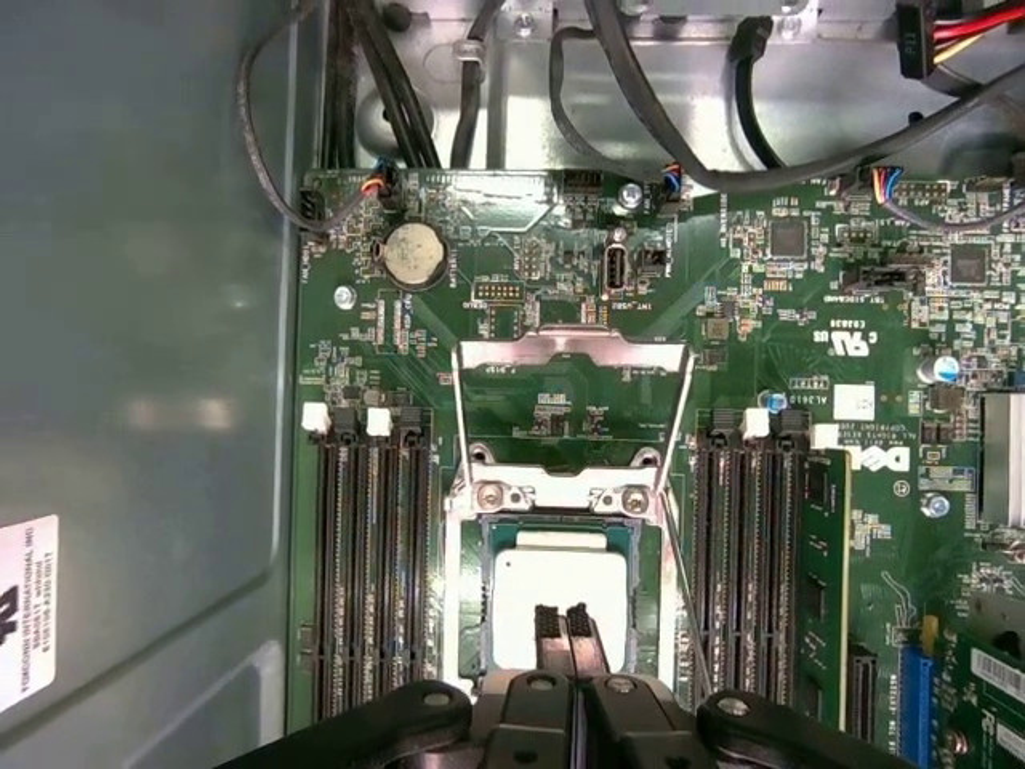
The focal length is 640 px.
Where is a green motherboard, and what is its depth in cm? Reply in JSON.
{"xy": [841, 537], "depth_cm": 17.8}
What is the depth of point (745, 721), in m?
0.10
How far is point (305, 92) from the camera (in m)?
0.22
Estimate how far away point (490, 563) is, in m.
0.21
